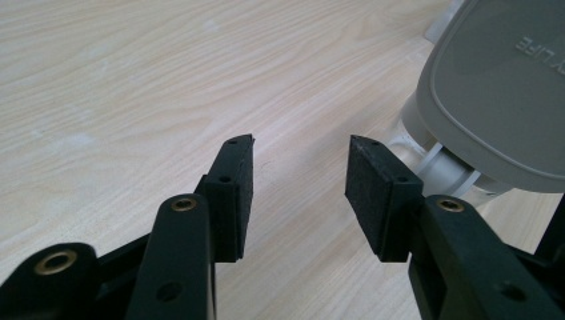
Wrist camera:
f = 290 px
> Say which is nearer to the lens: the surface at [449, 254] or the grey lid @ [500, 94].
surface at [449, 254]
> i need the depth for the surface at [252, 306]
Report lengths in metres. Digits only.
0.168
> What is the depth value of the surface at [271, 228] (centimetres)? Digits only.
19.3
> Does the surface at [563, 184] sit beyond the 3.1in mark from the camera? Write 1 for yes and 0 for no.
1
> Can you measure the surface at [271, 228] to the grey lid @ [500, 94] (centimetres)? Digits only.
14.3
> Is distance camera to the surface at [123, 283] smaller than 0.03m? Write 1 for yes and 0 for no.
0
